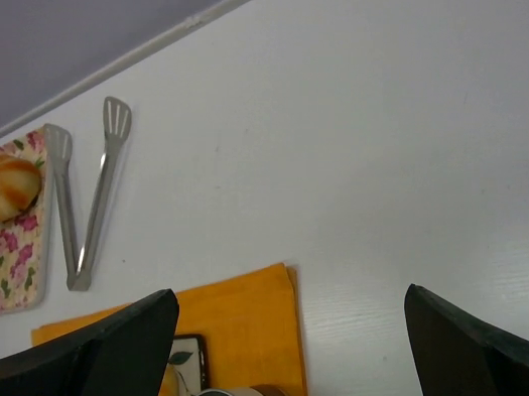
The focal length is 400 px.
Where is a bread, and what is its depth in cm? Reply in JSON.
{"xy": [10, 180], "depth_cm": 59.0}
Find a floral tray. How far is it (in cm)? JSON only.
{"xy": [12, 286], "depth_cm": 61.6}
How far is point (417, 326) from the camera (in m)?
0.134
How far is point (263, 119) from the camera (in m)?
0.460
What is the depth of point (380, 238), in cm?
37.0
